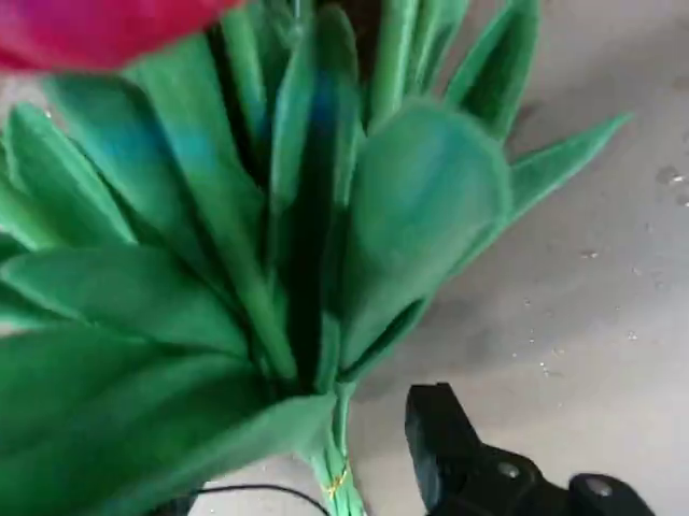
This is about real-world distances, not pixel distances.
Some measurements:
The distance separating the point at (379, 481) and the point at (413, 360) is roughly 94 mm.
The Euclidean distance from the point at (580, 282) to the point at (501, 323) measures 31 mm.
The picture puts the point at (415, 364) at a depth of 170 mm.
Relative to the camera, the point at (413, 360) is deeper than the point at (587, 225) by 35 mm.
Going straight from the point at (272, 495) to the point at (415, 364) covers 125 mm.
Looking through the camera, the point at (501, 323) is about 158 mm away.
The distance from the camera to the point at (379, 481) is 221 mm.
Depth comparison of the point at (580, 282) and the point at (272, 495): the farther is the point at (272, 495).
